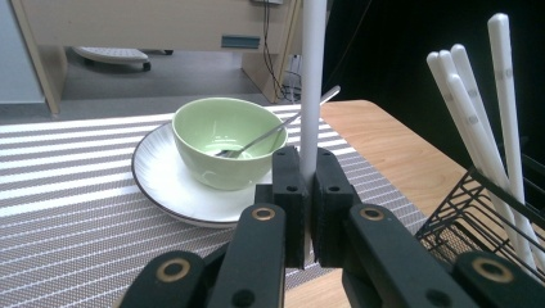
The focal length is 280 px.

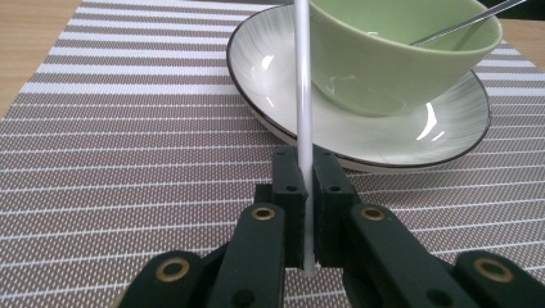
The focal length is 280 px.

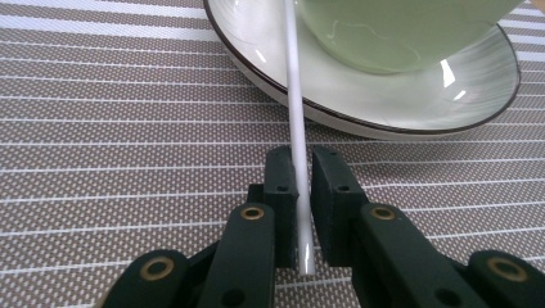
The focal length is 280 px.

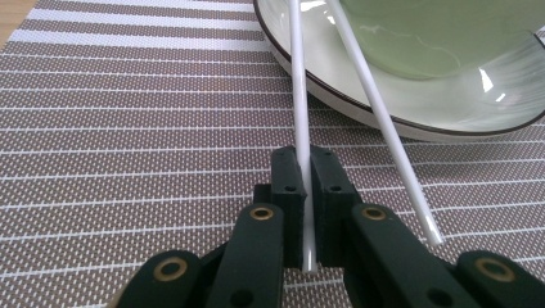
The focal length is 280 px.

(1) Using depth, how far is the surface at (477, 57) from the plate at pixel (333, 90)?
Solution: 88 millimeters.
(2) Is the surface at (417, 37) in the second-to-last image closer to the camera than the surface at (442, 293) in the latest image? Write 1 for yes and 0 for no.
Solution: 0
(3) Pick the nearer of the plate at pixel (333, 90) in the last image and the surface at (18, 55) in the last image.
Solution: The plate at pixel (333, 90) in the last image.
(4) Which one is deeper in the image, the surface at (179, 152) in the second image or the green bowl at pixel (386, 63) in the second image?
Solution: The surface at (179, 152) in the second image.
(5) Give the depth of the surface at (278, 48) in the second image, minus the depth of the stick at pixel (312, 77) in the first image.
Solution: 149 millimeters.
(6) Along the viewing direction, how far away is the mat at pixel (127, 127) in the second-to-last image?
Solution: 129 millimeters.
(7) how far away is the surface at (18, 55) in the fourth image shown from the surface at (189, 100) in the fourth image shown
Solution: 98 millimeters.
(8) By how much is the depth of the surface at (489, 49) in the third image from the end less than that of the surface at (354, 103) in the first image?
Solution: 449 millimeters.
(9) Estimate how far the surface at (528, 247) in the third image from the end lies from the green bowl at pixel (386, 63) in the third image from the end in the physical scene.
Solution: 132 millimeters.
